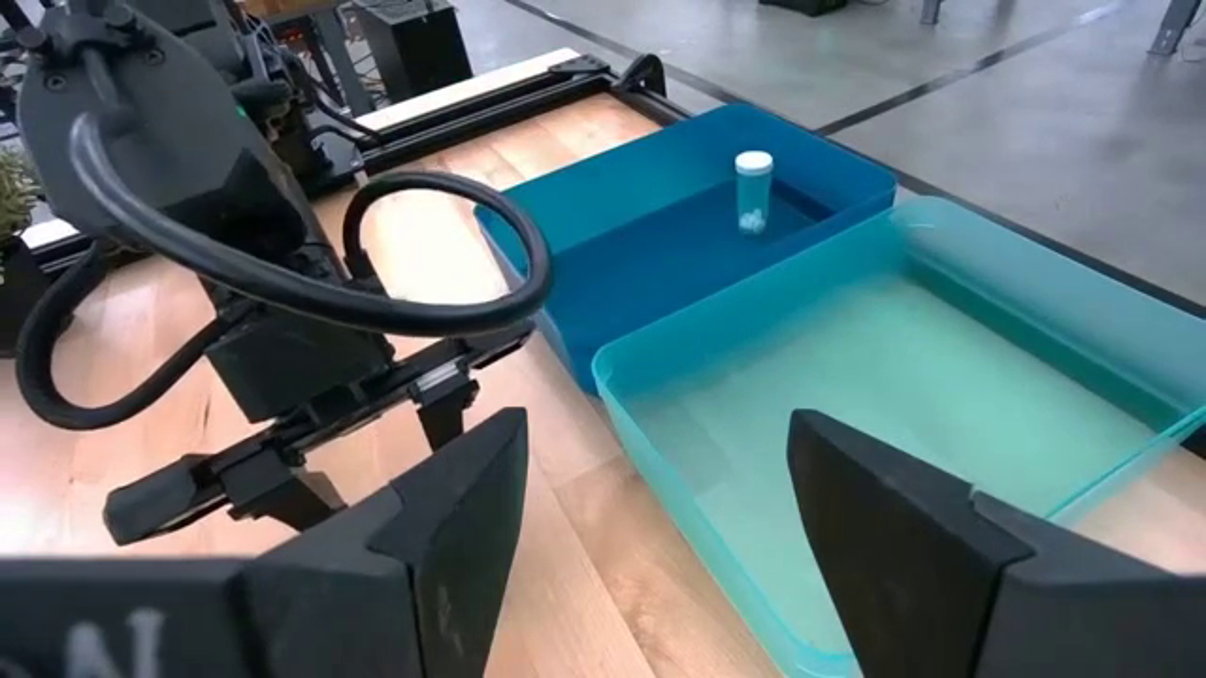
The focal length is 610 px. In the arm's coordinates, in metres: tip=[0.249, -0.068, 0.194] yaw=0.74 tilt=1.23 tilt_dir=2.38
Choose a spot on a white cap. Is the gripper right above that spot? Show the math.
White cap: at (756, 162)
Spot straight below the gripper: below the picture
Gap right in the picture ~ 0.083 m
Gap up in the picture ~ 0.361 m
Picture right, in the arm's axes = (cos(yaw), sin(yaw)) = (cos(0.74), sin(0.74)) = (0.738, 0.674)
Picture up, in the arm's axes = (-sin(yaw), cos(yaw)) = (-0.674, 0.738)
Move = gap right * picture right + gap up * picture up = 0.083 * (0.738, 0.674) + 0.361 * (-0.674, 0.738) = (-0.182, 0.322) m
New position = tip + move = (0.249, -0.068) + (-0.182, 0.322) = (0.067, 0.254) m
Distance to move = sqrt((-0.182)**2 + 0.322**2) = 0.370 m
Lined up (within 0.02 m)? 0.370 >= 0.02, so no
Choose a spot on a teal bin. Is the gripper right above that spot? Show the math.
Teal bin: at (928, 328)
Spot straight below the gripper: below the picture
Gap right in the picture ~ 0.167 m
Gap up in the picture ~ 0.228 m
Picture right, in the arm's axes = (cos(yaw), sin(yaw)) = (cos(0.74), sin(0.74)) = (0.738, 0.674)
Picture up, in the arm's axes = (-sin(yaw), cos(yaw)) = (-0.674, 0.738)
Move = gap right * picture right + gap up * picture up = 0.167 * (0.738, 0.674) + 0.228 * (-0.674, 0.738) = (-0.030, 0.281) m
New position = tip + move = (0.249, -0.068) + (-0.030, 0.281) = (0.219, 0.213) m
Distance to move = sqrt((-0.030)**2 + 0.281**2) = 0.283 m
Lined up (within 0.02 m)? 0.283 >= 0.02, so no
